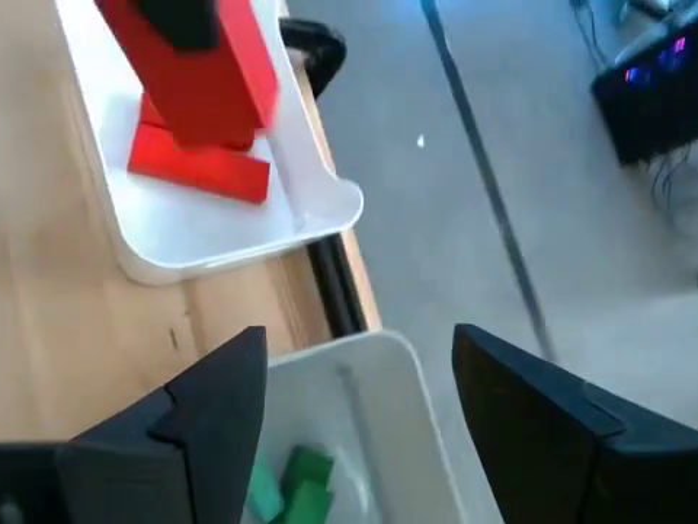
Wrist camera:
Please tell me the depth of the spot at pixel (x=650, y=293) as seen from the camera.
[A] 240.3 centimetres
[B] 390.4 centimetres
[A]

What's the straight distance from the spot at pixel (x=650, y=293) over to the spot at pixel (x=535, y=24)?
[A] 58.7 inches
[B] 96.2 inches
[A]

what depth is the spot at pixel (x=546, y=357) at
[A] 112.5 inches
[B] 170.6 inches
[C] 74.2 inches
[C]

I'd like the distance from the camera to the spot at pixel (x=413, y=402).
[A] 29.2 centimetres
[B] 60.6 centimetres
[A]

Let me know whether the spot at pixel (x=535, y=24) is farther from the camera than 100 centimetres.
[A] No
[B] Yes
[B]

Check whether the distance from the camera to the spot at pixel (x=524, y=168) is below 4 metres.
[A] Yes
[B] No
[A]

